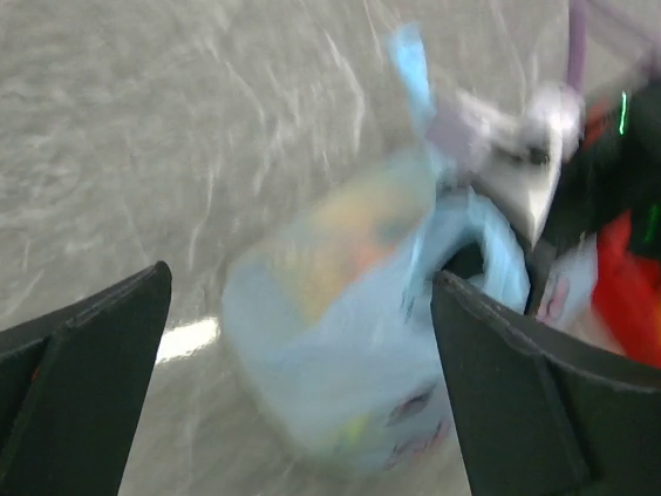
The Euclidean distance from the gripper fingertips to the bag at (349, 409) is 20.3 cm.
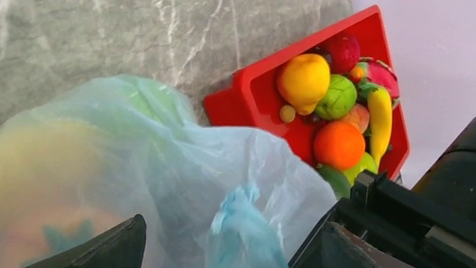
The Euclidean distance from the gripper fingertips to the red tray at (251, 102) is 21.9 cm.
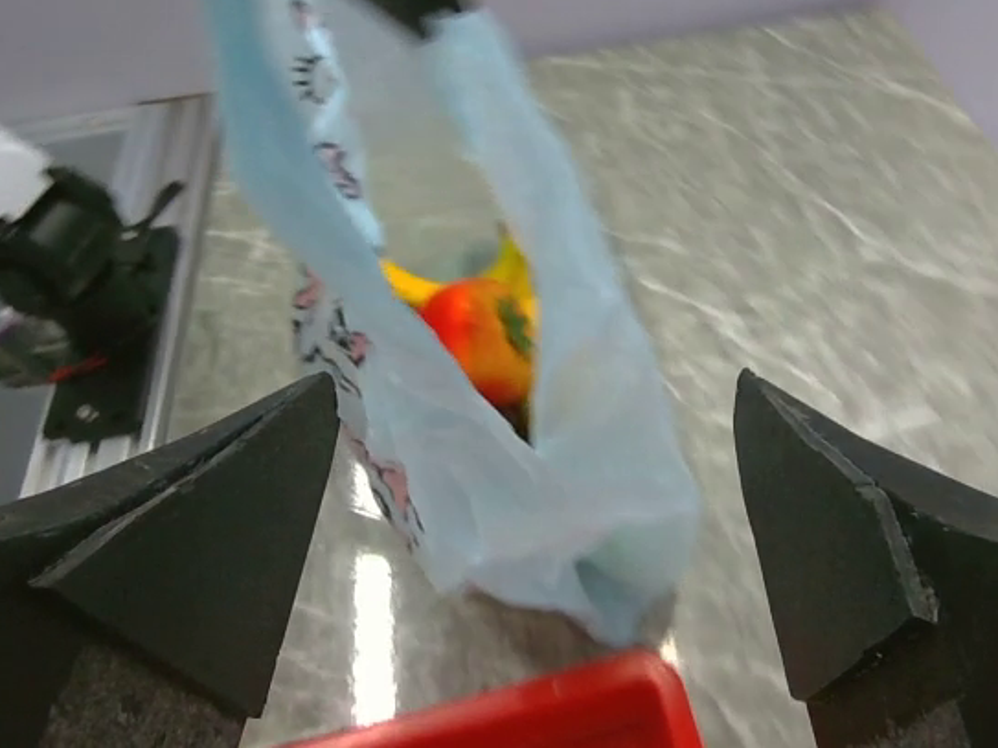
The Euclidean distance from the gripper fingertips to the red tray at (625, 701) is 27.2 cm.
